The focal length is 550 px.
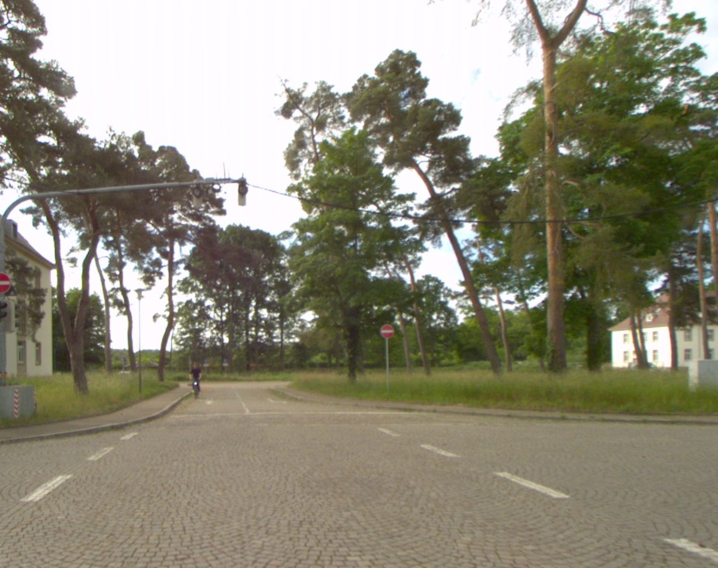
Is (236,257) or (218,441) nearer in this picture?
(218,441)

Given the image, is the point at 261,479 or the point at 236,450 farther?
the point at 236,450

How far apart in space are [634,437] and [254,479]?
33.1 ft

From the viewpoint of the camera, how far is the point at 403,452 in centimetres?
1080

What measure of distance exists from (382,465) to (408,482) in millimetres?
1327

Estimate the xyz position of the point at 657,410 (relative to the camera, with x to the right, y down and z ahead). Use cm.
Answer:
(863, 397, 1871)

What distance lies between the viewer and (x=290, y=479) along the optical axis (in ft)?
25.2

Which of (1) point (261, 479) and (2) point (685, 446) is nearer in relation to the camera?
(1) point (261, 479)

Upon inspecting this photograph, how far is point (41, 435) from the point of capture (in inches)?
471

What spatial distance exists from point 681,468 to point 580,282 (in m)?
23.2

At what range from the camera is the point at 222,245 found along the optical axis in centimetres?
4003

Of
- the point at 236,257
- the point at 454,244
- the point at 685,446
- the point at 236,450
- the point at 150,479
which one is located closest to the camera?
the point at 150,479

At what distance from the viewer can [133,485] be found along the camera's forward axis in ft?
22.5

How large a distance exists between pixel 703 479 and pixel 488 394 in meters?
12.3

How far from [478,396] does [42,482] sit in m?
17.1

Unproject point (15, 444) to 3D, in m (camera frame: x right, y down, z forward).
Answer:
(-7.69, 3.49, 10.49)

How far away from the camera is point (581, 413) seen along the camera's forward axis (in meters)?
19.2

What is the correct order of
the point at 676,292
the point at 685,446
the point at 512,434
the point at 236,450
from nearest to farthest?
the point at 236,450 → the point at 685,446 → the point at 512,434 → the point at 676,292

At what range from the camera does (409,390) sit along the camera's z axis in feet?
77.5

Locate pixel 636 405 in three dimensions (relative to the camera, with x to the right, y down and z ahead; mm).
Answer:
(8252, 3939, 19150)

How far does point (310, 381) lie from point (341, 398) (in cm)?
1011

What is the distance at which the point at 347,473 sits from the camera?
8378mm

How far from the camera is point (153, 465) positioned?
843 cm
